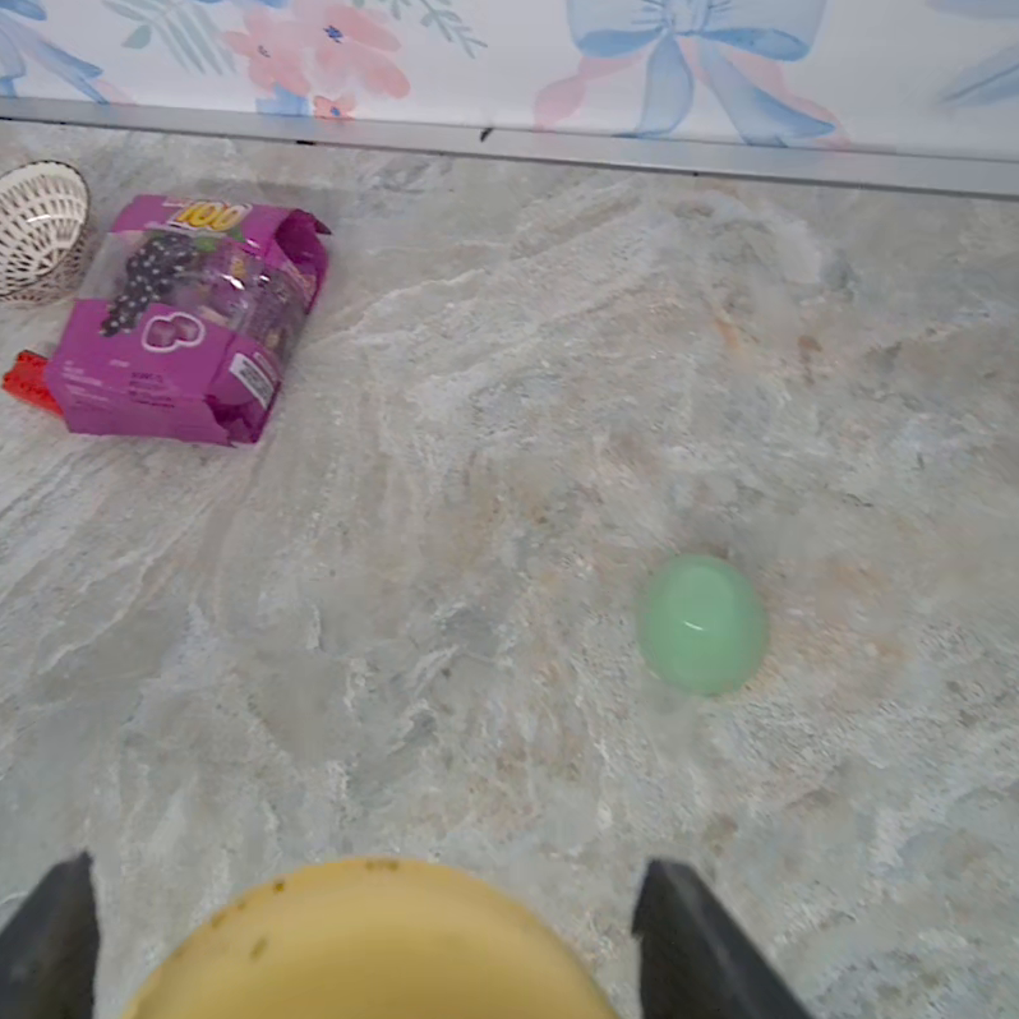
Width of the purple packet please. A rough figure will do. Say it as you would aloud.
Fourteen centimetres
